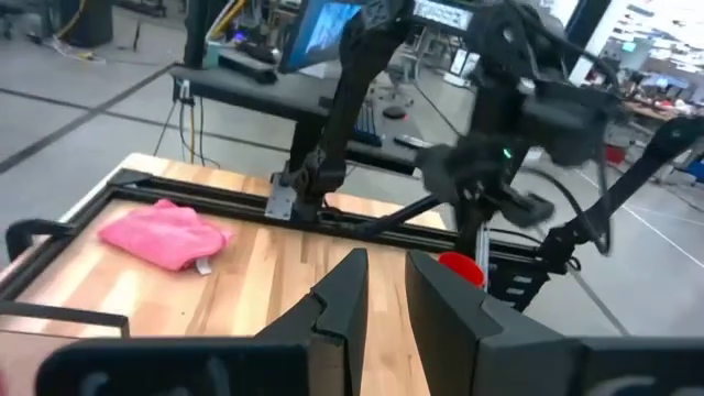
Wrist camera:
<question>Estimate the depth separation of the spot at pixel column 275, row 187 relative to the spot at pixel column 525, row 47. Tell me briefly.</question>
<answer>Roughly 38.4 cm.</answer>
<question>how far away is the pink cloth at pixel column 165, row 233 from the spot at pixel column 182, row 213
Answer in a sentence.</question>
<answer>That's roughly 5.3 cm.</answer>
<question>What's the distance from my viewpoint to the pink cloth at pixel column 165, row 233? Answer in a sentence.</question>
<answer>Its depth is about 57.4 cm.</answer>
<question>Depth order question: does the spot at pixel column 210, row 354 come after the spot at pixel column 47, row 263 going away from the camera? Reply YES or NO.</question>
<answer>NO</answer>
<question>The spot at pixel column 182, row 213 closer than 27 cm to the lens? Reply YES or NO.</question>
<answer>NO</answer>
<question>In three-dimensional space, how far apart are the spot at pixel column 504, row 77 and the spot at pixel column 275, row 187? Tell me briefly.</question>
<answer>Just about 51.2 cm.</answer>
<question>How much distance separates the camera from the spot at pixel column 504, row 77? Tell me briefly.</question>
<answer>Looks like 38.1 cm.</answer>
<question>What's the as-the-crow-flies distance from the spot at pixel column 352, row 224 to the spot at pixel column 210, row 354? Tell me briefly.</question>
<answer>About 76.5 cm apart.</answer>
